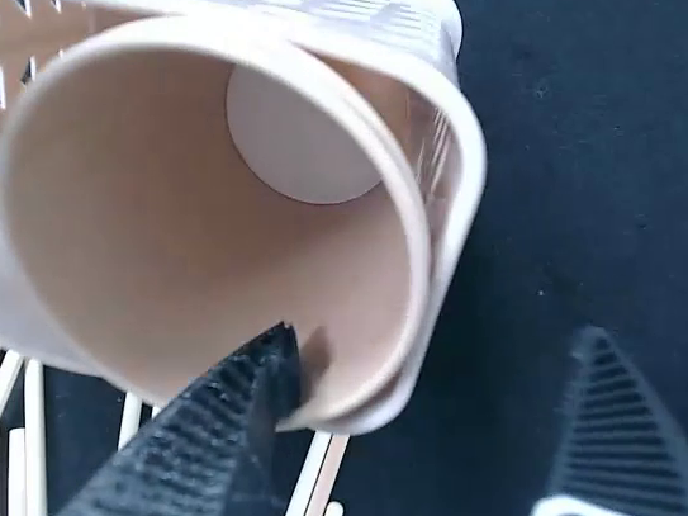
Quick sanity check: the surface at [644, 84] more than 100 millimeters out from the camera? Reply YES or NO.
YES
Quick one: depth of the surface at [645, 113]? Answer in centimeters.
26.1 centimeters
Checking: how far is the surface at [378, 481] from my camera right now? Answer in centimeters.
19.6 centimeters
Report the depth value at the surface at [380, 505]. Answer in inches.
7.6 inches
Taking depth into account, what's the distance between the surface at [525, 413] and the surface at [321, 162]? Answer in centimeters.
12.0 centimeters
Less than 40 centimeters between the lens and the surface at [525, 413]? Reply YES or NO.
YES
